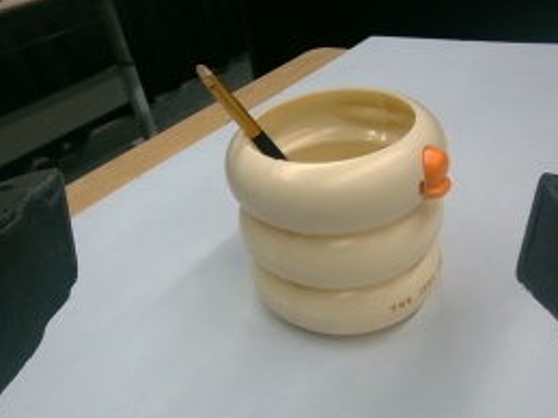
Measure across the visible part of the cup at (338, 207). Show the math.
Real span ≈ 12.7 cm
Edges: (338, 89), (338, 332)
Apparent span = 332 − 89 = 243 px
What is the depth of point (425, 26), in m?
0.888
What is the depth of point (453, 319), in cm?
23.6
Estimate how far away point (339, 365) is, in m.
0.226
